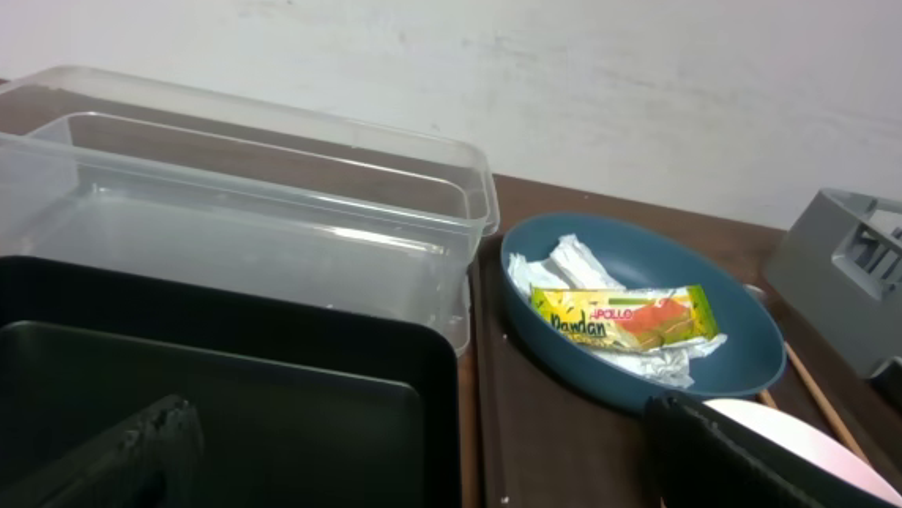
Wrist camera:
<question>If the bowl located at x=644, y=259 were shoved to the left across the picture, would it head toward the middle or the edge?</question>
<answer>The middle</answer>
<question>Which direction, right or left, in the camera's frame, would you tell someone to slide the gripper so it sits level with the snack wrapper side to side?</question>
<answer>Right</answer>
